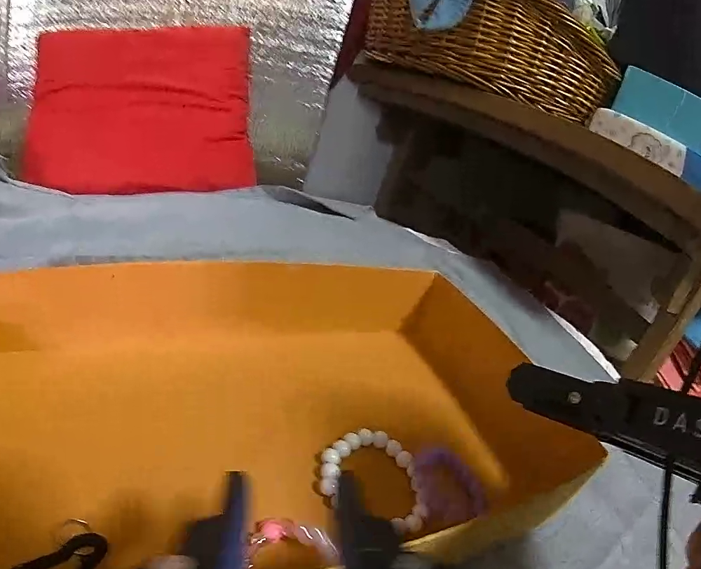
Which one is less deep in the scene, the surface at (432,97) or the surface at (90,251)? Format: JSON
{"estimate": "surface at (90,251)"}

does the surface at (639,520) exceed 100 millimetres in distance from the camera
Format: JSON
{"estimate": true}

Compute the depth of the surface at (362,165) in camera coordinates. [mm] Format: JSON
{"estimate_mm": 1087}

Work out which of the surface at (14,186) and the surface at (216,446) is closer to the camera. Format: JSON
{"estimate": "surface at (216,446)"}

Please compute the straight-line distance between the surface at (216,446) and the surface at (432,97). [mm] Format: JSON
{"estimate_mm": 705}

